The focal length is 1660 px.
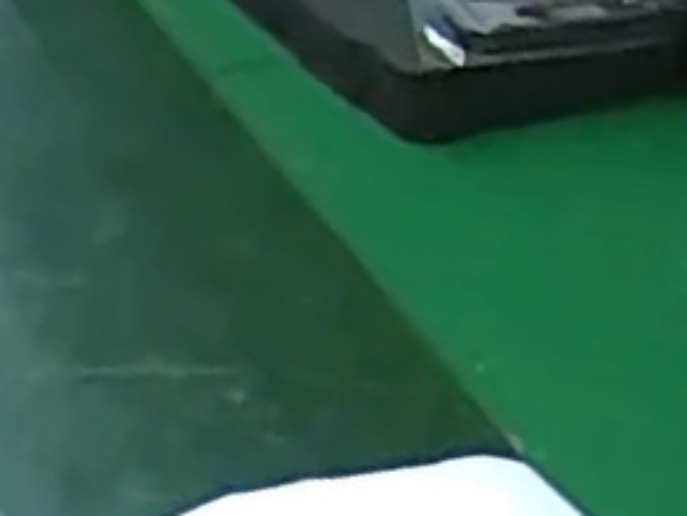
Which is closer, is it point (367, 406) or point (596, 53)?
point (367, 406)

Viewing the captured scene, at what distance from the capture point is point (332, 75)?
49.5 cm

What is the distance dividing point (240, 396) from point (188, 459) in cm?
2.3

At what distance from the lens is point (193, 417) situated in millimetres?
343

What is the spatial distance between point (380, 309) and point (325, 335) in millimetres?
21

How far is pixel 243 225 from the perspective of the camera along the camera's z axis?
0.405m

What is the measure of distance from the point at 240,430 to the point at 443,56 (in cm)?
16.3

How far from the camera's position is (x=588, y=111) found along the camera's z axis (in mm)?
488

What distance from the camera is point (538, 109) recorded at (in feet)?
1.602

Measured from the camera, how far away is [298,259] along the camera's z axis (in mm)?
392

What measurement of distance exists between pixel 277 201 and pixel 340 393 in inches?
3.51

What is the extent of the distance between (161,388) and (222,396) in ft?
0.046

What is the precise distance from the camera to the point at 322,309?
1.227 feet

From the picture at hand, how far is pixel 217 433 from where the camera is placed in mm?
337

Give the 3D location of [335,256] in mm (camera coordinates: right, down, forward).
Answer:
(-2, 0, 399)

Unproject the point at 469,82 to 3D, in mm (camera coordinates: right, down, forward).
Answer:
(37, -51, 479)

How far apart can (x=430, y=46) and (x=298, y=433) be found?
164 millimetres

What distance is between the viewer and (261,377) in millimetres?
353

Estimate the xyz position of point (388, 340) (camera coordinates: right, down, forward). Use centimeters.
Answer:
(1.0, 1.8, 36.7)
